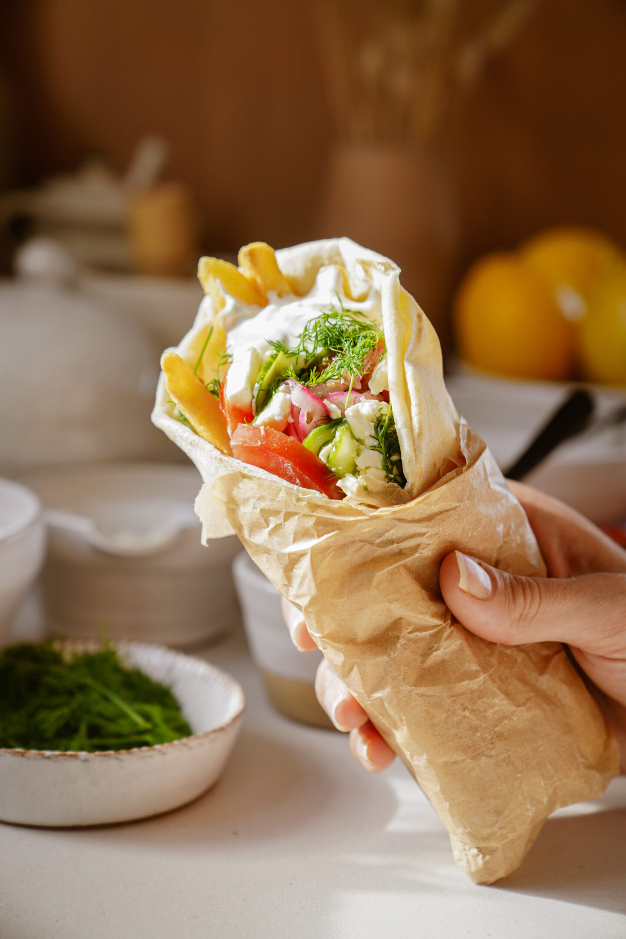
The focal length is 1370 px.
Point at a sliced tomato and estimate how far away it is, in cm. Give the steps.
Pixel: (284, 458)
Opposite edges: (234, 432), (344, 493)
Size in pixels = sqrt((344 - 234)^2 + (493 - 432)^2) = 126 px
True size: about 4.4 cm
Distance from the camera = focal length * true size / size in pixels = 1370 * 4.4 / 126 = 47.8 cm
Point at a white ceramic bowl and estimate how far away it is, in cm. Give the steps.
Pixel: (133, 555)
Opposite edges: (34, 472), (225, 630)
Size in pixels = sqrt((225 - 34)^2 + (630 - 472)^2) = 248 px
True size: about 12.6 cm
Distance from the camera = focal length * true size / size in pixels = 1370 * 12.6 / 248 = 69.6 cm
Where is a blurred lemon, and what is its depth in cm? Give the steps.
Pixel: (511, 321)
Opposite edges: (468, 271), (560, 377)
Size in pixels = sqrt((560 - 468)^2 + (377 - 271)^2) = 140 px
True size: about 9.4 cm
Distance from the camera = focal length * true size / size in pixels = 1370 * 9.4 / 140 = 92.0 cm
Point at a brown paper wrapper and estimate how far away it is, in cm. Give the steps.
Pixel: (416, 644)
Opposite edges: (181, 344), (561, 804)
Size in pixels = sqrt((561 - 181)^2 + (804 - 344)^2) = 597 px
True size: about 21.8 cm
Distance from the camera = focal length * true size / size in pixels = 1370 * 21.8 / 597 = 50.0 cm
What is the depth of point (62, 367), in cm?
75.0
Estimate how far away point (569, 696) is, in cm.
53.4
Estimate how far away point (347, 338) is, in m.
0.494
